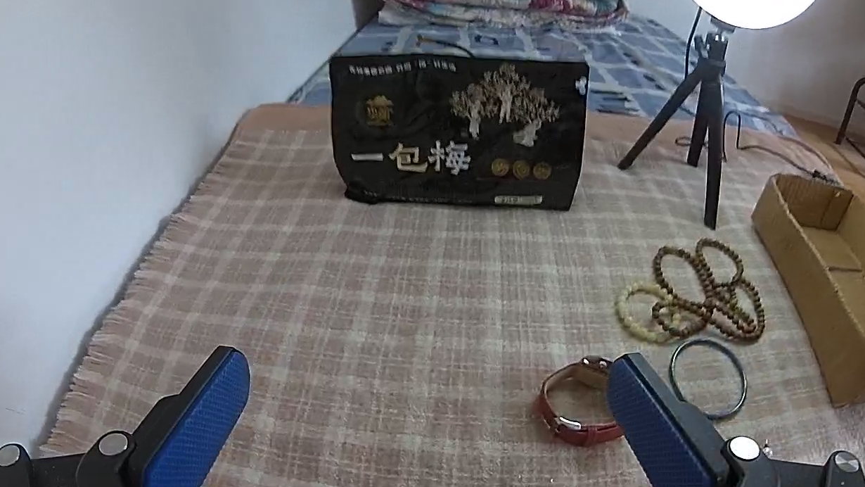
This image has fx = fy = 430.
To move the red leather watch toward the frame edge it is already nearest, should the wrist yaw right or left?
Left
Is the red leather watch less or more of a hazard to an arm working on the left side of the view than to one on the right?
Less
